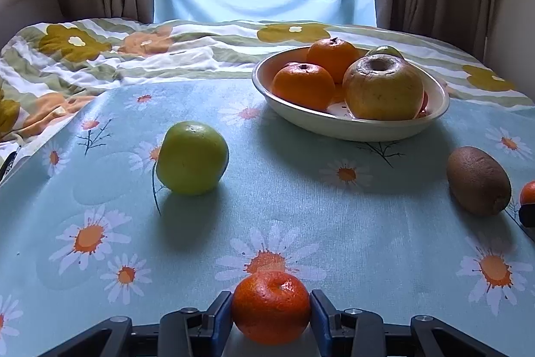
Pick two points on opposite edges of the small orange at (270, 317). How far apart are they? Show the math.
Real size ≈ 3.2 cm
Edges: (270, 270), (270, 344)
Size in the image = 344 - 270 = 74 px
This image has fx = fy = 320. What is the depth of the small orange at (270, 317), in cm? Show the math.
Distance from the camera = focal length · real size / size in the image = 320 · 3.2 / 74 = 13.8 cm
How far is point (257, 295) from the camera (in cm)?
13.2
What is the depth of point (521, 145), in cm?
27.6
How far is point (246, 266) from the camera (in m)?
0.19
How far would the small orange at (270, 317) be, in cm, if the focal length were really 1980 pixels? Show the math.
Distance from the camera = focal length · real size / size in the image = 1980 · 3.2 / 74 = 85.6 cm
